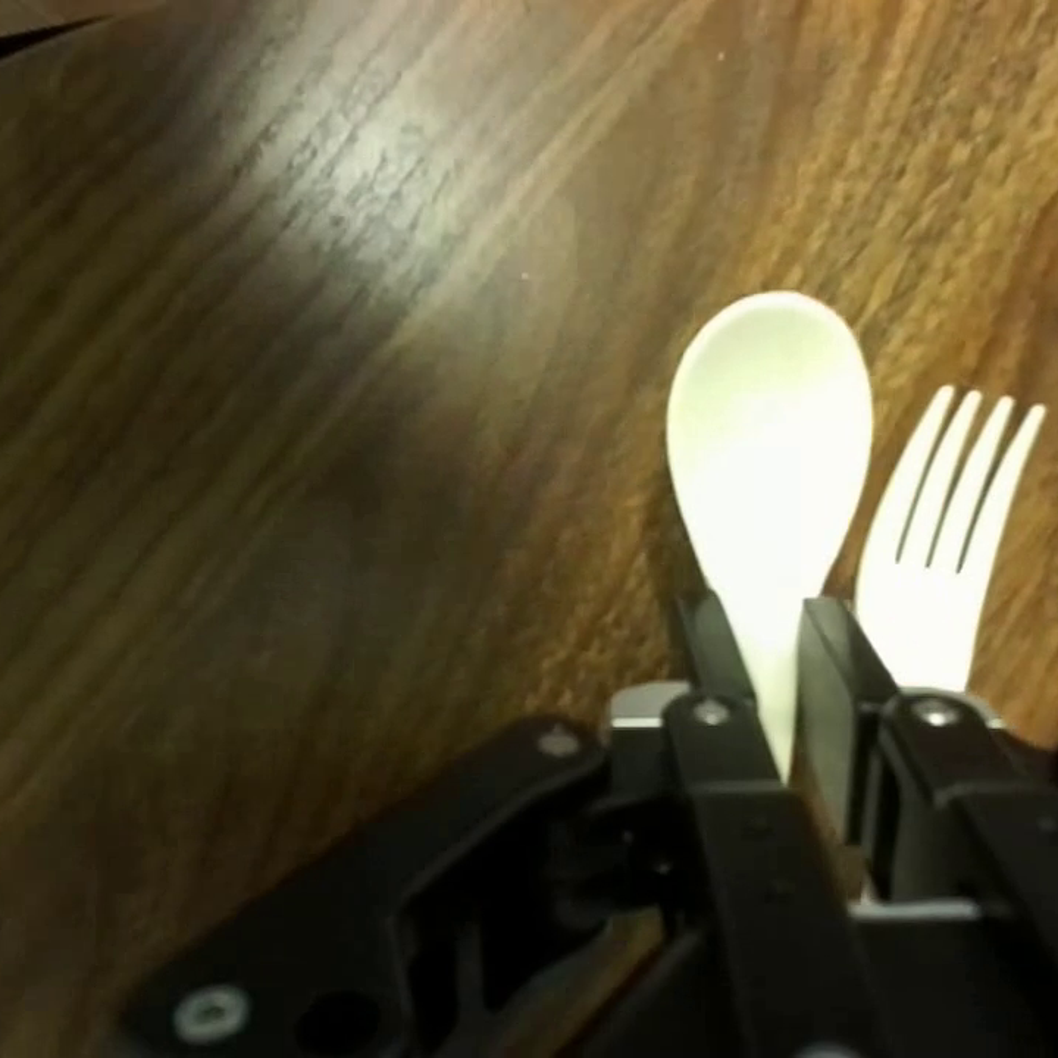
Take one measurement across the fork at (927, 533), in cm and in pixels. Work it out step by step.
Physical size: about 2.5 cm
Edge pixels: (875, 518), (996, 553)
Size in pixels = sqrt((996 - 875)^2 + (553 - 518)^2) = 126 px
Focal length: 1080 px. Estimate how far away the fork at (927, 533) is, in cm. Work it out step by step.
Distance = focal length * physical size / size in pixels = 1080 * 2.5 / 126 = 21.4 cm
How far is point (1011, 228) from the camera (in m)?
0.21
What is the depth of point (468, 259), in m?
0.19
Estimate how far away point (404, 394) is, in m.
0.19
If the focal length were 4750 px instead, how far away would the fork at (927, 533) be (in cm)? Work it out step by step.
Distance = focal length * physical size / size in pixels = 4750 * 2.5 / 126 = 94.2 cm
